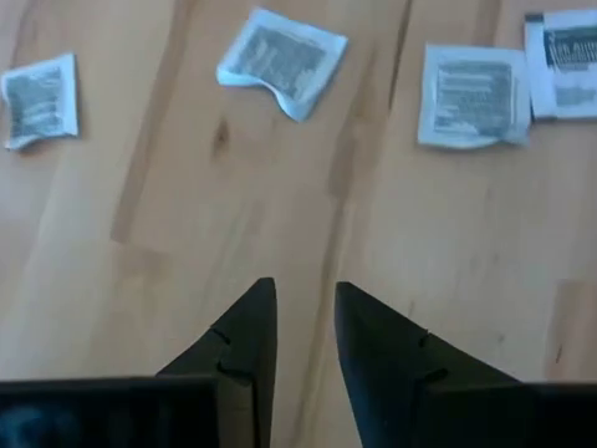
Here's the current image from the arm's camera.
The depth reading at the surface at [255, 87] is 21.7 centimetres.
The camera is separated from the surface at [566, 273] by 18.7 centimetres.
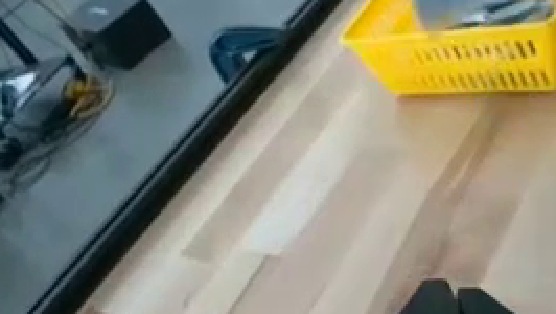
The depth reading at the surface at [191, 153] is 53.8 centimetres.
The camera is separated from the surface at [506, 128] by 39.0 centimetres.
